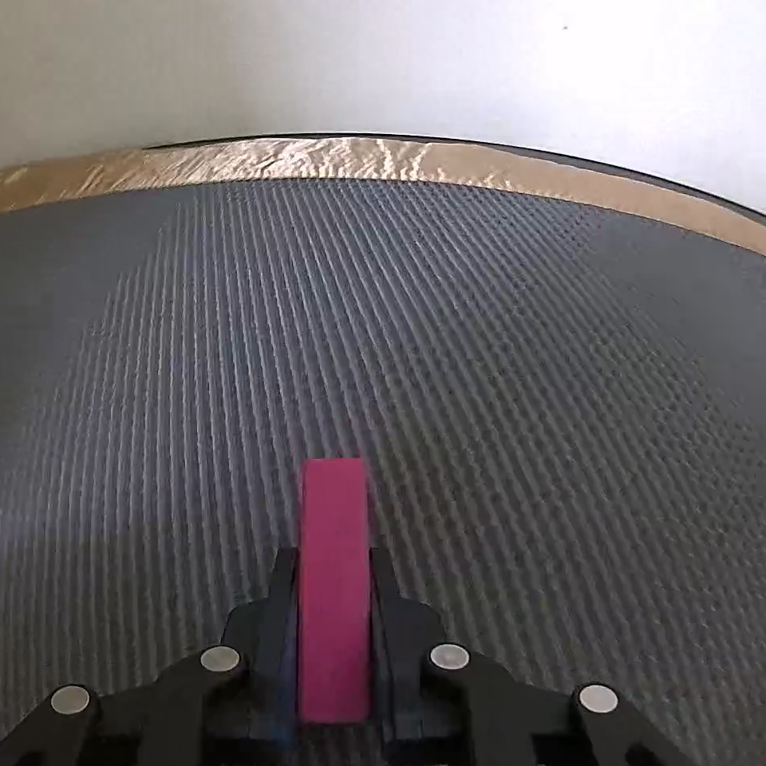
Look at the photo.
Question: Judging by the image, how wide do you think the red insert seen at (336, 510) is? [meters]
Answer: 0.015 m.

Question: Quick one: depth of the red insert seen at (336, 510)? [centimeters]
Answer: 11.3 cm.

